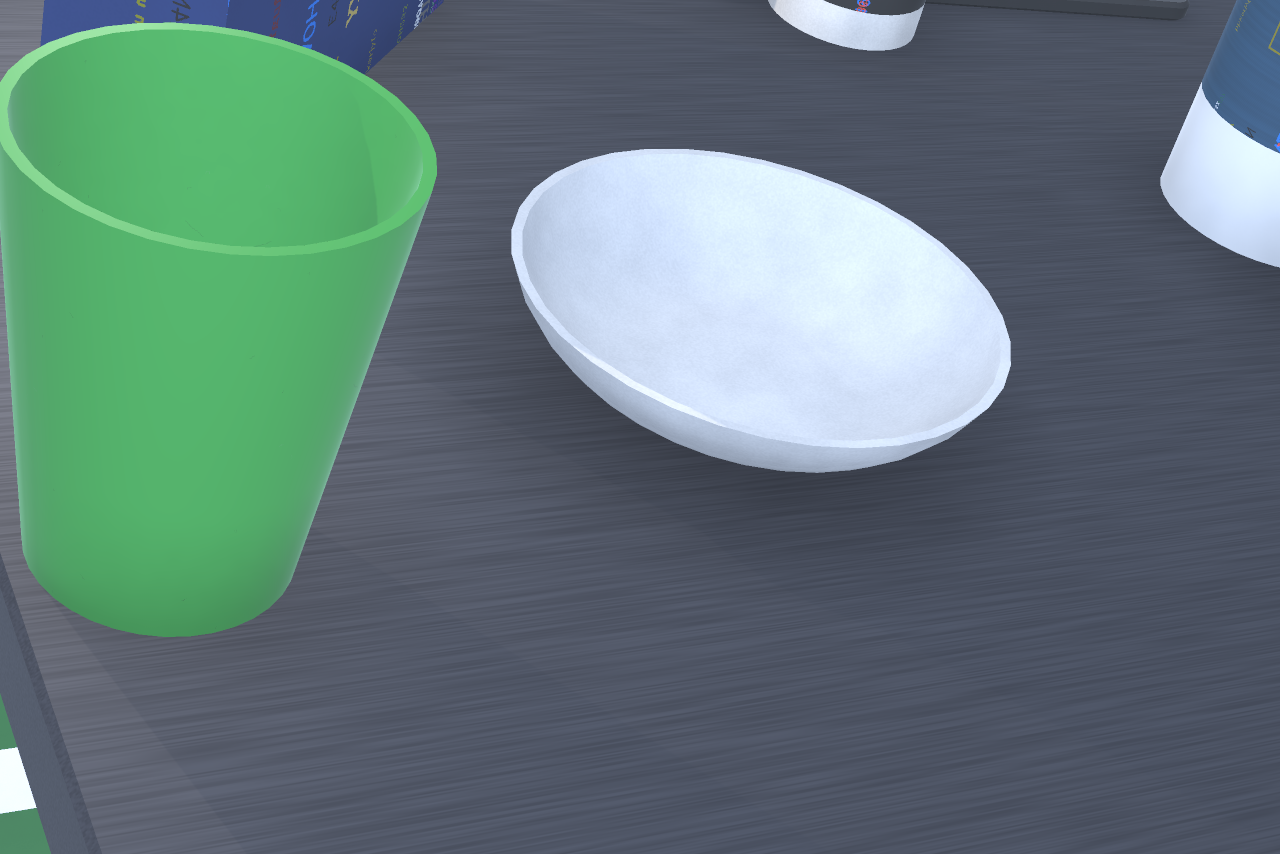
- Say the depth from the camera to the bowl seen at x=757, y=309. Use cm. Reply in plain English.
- 67.0 cm.
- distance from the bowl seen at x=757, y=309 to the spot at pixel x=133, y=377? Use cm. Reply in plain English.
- It's about 25.7 cm.
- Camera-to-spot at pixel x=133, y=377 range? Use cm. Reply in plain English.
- That's 45.3 cm.
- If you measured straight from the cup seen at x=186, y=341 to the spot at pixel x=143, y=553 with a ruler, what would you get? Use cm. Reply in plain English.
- About 6.4 cm apart.
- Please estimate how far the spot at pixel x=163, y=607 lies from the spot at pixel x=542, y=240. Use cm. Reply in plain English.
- Around 18.1 cm, point to point.
